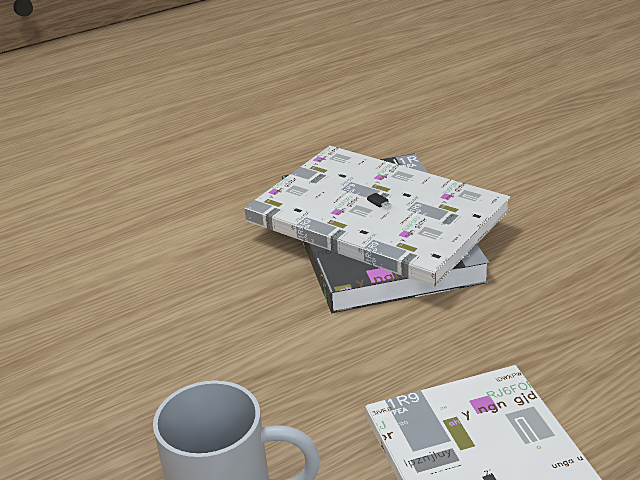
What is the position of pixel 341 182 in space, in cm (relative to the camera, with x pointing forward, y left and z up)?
(95.7, -2.2, 5.8)

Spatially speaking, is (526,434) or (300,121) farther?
(300,121)

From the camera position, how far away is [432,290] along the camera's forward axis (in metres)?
0.858

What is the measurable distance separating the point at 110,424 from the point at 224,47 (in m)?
0.767

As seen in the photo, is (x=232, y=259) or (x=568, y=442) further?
(x=232, y=259)

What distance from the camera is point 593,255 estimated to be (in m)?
0.892

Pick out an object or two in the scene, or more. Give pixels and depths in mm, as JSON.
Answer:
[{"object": "book", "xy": [370, 232], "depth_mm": 878}]

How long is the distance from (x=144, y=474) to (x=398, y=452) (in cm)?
18.8

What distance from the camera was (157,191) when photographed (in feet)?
3.421

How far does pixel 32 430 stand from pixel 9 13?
0.831 metres

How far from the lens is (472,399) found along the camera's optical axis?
72.4 cm

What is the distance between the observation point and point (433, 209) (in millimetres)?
904

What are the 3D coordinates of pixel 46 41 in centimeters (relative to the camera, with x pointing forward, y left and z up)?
(144.2, 41.7, 30.3)

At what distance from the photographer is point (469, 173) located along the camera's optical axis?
103.4 cm

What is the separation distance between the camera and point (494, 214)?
0.900 metres

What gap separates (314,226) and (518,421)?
28.5 centimetres

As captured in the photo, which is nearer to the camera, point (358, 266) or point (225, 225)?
point (358, 266)

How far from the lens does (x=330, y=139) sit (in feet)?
3.675
